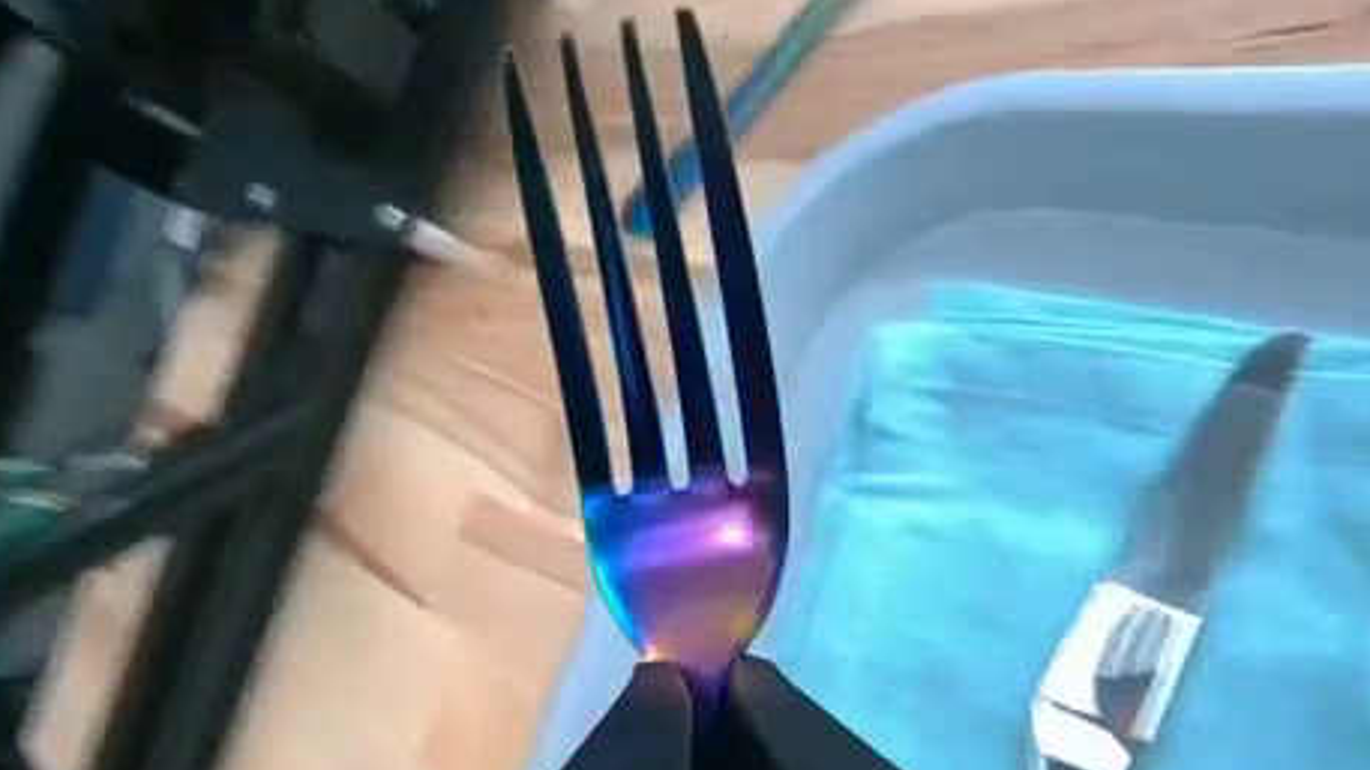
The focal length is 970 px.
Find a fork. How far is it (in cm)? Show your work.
Pixel: (687, 531)
Endpoints: (594, 561), (785, 524)
Apparent span = sqrt((785 - 594)^2 + (561 - 524)^2) = 195 px
True span ≈ 2.1 cm
Depth = focal length * true span / apparent span = 970 * 2.1 / 195 = 10.4 cm
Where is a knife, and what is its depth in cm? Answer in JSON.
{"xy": [1107, 690], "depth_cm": 18.2}
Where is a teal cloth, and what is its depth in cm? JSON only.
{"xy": [1035, 393], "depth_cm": 20.1}
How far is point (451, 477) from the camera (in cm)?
33.3
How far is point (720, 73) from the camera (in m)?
0.291
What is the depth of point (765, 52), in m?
0.281
